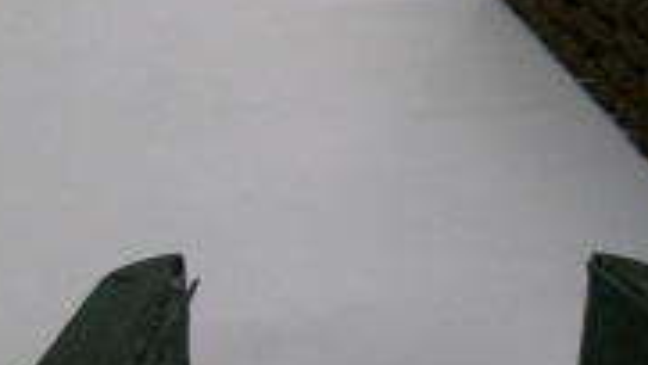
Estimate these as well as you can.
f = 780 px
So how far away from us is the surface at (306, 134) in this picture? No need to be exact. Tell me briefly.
Maybe 26 cm.
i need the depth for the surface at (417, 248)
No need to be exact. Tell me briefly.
Approximately 22 cm.
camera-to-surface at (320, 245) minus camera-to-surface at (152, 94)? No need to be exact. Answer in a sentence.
My estimate is -6 cm.
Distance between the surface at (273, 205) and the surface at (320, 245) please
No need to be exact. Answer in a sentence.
My estimate is 2 cm.
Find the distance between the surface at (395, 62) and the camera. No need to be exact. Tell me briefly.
About 31 cm.
